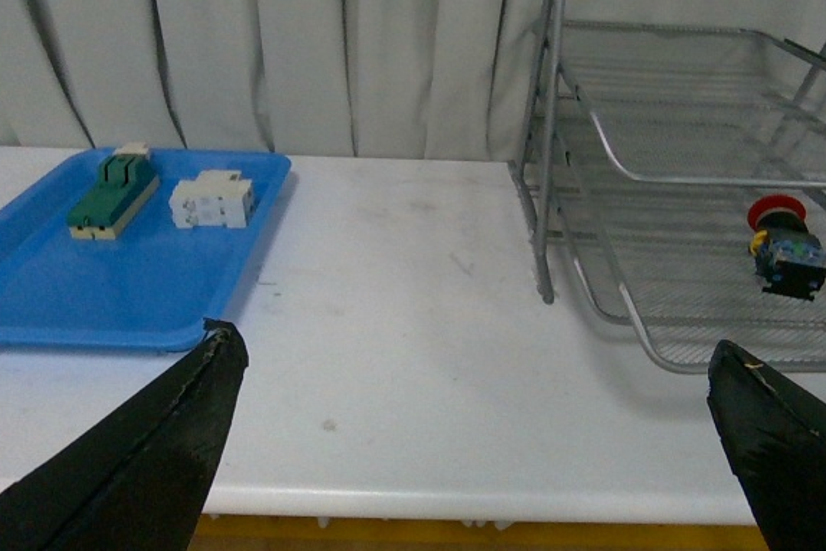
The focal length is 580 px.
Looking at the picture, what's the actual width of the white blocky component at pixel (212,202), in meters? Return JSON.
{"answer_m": 0.083}
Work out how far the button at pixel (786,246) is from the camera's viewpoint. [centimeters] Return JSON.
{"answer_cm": 45.6}
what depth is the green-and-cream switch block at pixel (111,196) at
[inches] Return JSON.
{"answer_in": 23.5}
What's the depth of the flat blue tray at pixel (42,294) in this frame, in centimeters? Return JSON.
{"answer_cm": 50.7}
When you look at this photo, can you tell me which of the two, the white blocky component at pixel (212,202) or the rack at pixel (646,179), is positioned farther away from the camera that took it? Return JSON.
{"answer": "white blocky component"}
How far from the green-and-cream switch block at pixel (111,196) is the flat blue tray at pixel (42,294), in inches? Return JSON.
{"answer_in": 5.1}
